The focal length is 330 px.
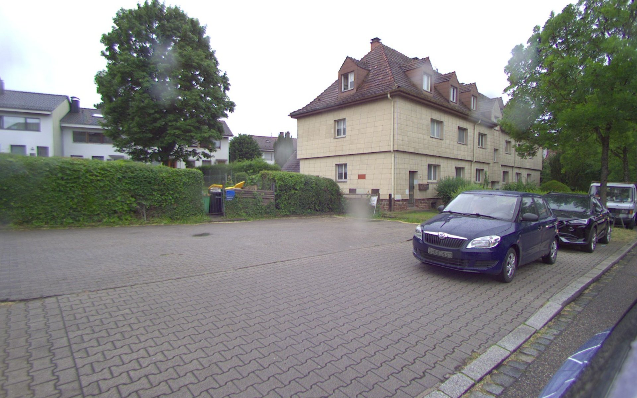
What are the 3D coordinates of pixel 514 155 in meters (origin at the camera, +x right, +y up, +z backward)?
(18.01, 3.44, -29.68)

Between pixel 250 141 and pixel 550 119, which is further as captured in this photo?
pixel 250 141

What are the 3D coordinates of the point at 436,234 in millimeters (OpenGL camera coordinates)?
(2051, -640, -5550)

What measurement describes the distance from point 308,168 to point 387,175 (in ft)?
21.4

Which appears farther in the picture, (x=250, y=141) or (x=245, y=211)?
(x=250, y=141)

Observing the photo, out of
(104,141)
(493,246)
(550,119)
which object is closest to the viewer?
(493,246)

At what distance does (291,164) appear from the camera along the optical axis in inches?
1140

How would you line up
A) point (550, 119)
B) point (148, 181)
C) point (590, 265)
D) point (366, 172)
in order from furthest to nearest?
point (366, 172) → point (550, 119) → point (148, 181) → point (590, 265)

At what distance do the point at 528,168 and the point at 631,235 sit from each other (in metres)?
23.9

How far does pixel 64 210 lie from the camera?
33.1 feet

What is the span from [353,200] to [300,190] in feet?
14.8

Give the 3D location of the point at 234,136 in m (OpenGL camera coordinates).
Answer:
(-13.00, 9.16, -53.47)

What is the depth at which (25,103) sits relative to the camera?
32609 mm

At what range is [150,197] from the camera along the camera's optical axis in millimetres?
11780

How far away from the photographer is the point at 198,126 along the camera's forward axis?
103 feet

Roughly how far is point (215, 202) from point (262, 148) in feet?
140

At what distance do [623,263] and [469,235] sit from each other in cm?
536

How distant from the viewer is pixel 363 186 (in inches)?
752

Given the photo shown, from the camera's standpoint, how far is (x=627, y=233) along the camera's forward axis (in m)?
12.6

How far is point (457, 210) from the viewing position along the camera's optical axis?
6.56 metres

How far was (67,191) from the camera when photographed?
33.3 ft

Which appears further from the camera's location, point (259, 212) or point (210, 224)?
point (259, 212)

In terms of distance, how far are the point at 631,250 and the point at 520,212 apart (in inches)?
215
